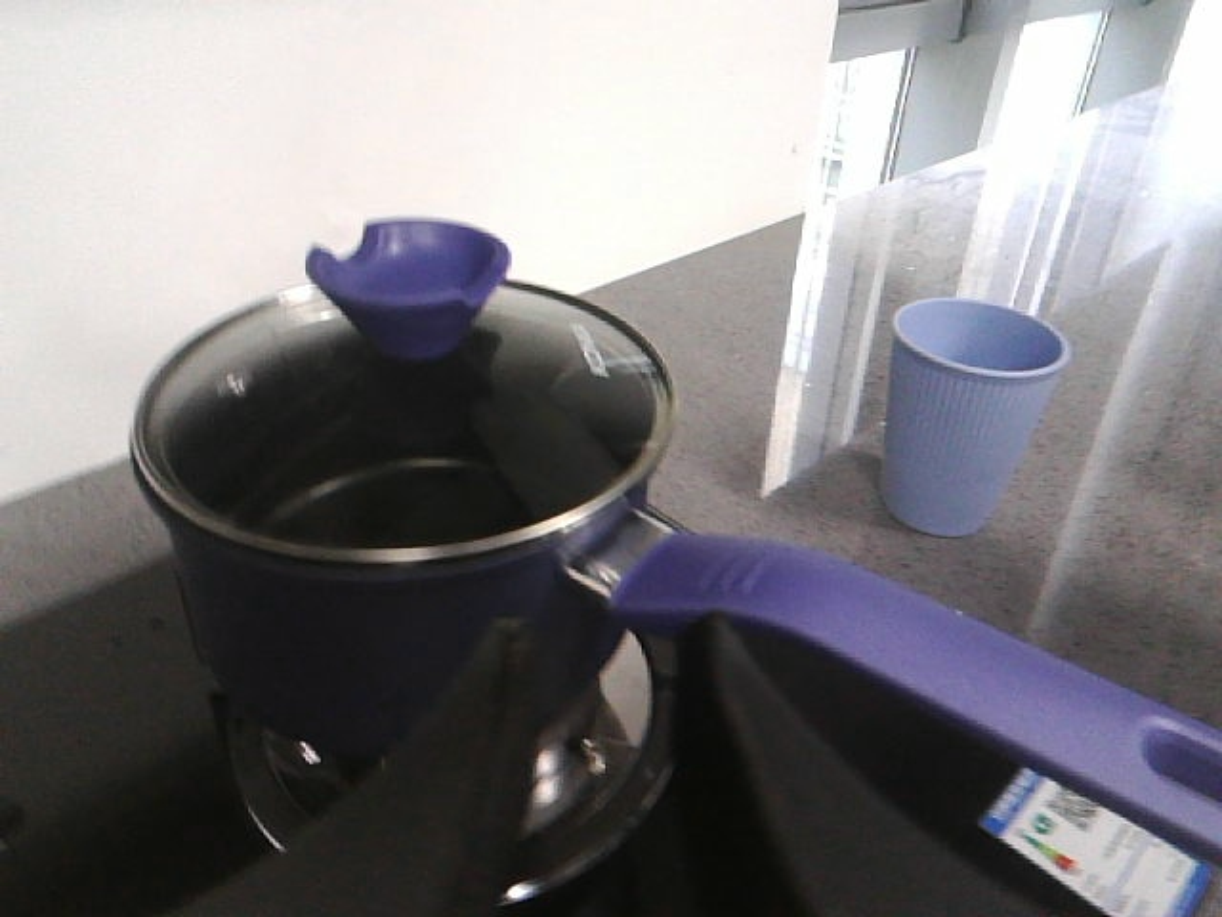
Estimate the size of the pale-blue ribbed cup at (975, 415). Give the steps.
Real size ≈ 12.0 cm
Opposite edges: (965, 534), (985, 305)
Size in the image = sqrt((985 - 965)^2 + (534 - 305)^2) = 230 px
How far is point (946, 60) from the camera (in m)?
1.665
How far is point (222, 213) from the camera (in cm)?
49.8
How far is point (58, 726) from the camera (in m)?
0.380
